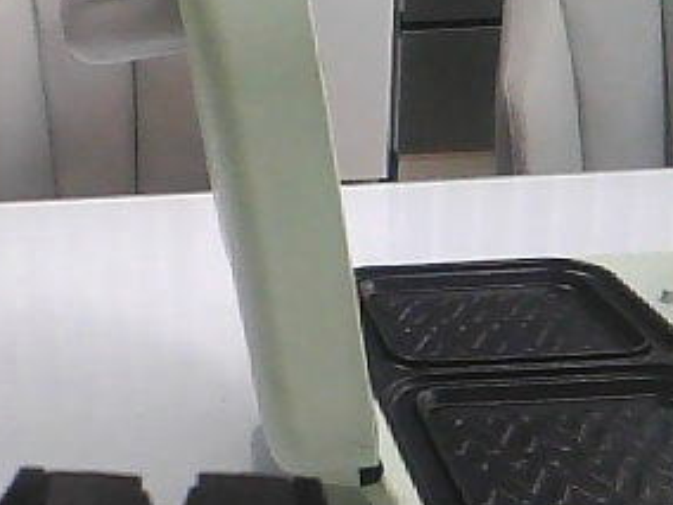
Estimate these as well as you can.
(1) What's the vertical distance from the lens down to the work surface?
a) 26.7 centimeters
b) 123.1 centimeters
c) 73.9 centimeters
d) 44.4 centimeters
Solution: a) 26.7 centimeters
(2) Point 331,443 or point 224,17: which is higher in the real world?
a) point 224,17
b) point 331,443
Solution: a) point 224,17
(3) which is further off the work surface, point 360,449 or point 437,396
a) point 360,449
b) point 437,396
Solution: a) point 360,449
